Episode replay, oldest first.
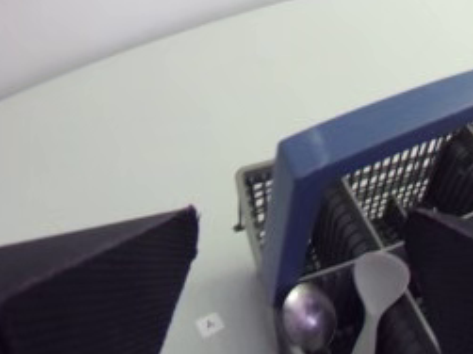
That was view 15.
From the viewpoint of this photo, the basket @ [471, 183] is 26 cm away.
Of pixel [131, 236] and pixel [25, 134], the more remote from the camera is pixel [25, 134].
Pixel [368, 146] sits 12 cm from the camera.
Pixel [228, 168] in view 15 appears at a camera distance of 39 cm.
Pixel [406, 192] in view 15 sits 31 cm from the camera.
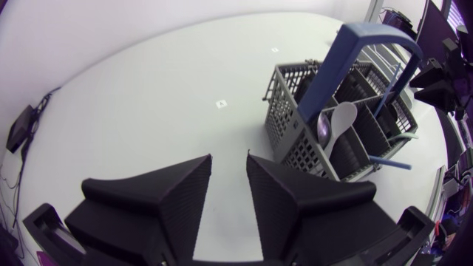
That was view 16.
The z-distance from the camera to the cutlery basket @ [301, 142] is 15 cm.
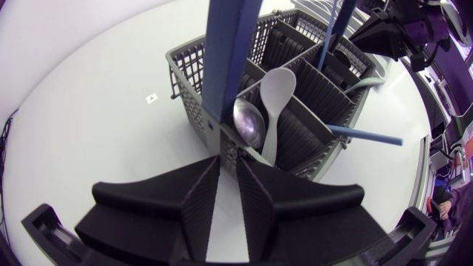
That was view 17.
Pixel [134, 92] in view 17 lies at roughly 24 cm from the camera.
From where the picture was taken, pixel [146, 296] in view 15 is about 8 cm away.
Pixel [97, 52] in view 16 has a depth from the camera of 40 cm.
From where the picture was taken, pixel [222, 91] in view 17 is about 8 cm away.
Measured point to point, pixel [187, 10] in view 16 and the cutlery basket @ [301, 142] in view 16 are 55 cm apart.
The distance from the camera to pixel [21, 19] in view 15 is 45 cm.
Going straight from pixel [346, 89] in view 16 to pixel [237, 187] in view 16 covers 23 cm.
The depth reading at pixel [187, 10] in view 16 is 47 cm.
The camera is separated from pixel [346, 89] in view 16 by 22 cm.
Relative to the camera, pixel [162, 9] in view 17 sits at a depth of 38 cm.
